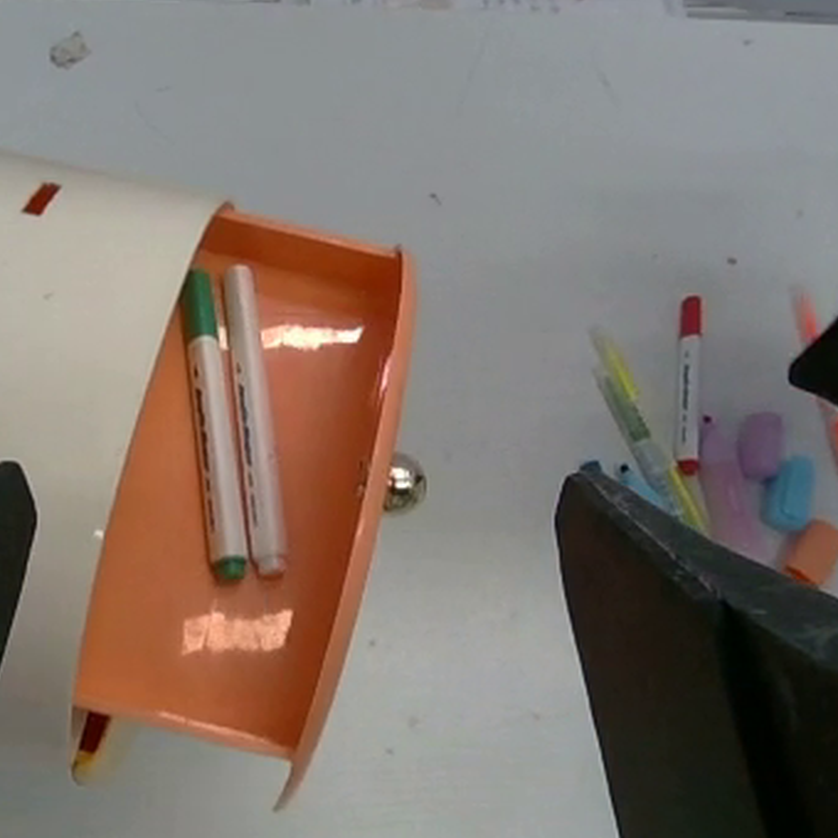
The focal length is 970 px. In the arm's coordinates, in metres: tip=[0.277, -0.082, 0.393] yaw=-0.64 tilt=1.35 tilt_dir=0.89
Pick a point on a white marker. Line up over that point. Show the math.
White marker: at (257, 435)
Going straight down, the gripper lands at: (219, 689)
Gap right in the picture ~ 0.009 m
Gap up in the picture ~ 0.088 m
Picture right, in the arm's axes = (cos(yaw), sin(yaw)) = (cos(-0.64), sin(-0.64)) = (0.802, -0.597)
Picture up, in the arm's axes = (-sin(yaw), cos(yaw)) = (0.597, 0.802)
Move = gap right * picture right + gap up * picture up = 0.009 * (0.802, -0.597) + 0.088 * (0.597, 0.802) = (0.060, 0.065) m
Goal = tip + move = (0.277, -0.082) + (0.060, 0.065) = (0.337, -0.017) m
Length of the move = sqrt(0.060**2 + 0.065**2) = 0.088 m
Lined up to begin with (within 0.02 m)? 0.088 >= 0.02, so no
